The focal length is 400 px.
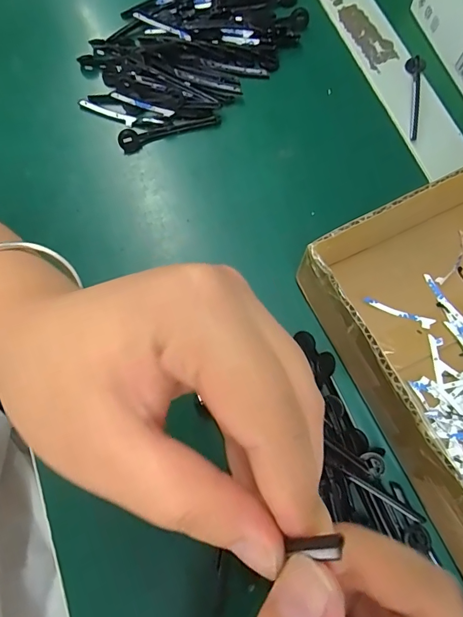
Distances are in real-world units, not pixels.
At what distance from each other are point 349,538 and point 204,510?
0.051 meters

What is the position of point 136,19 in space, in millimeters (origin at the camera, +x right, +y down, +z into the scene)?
(-73, -224, 313)

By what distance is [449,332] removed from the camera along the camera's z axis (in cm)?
24.2

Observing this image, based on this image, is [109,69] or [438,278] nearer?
[438,278]

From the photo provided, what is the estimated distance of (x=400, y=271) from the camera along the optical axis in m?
0.253

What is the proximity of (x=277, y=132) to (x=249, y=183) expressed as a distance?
0.146 ft

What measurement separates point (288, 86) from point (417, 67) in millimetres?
98

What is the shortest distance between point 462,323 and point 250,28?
0.262 metres

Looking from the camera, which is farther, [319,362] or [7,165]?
[7,165]

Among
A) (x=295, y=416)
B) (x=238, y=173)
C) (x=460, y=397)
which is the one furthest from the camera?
(x=238, y=173)

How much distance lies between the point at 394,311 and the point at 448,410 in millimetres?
64

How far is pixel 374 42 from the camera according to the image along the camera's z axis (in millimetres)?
314

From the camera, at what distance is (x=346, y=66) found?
1.016ft

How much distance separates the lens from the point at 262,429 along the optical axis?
0.096 metres

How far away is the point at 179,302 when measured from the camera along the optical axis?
3.96 inches

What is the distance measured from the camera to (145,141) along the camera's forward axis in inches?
11.53

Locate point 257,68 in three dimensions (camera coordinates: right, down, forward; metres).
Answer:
(0.020, -0.183, 0.308)

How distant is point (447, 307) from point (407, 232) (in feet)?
0.175

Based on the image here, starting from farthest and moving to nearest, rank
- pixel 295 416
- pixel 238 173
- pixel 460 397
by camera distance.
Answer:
pixel 238 173
pixel 460 397
pixel 295 416

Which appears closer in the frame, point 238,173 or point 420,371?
point 420,371

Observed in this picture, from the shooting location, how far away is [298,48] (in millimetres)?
313

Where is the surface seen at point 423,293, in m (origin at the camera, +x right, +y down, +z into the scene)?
(0.119, -0.009, 0.250)

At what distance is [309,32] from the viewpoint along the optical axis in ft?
1.036
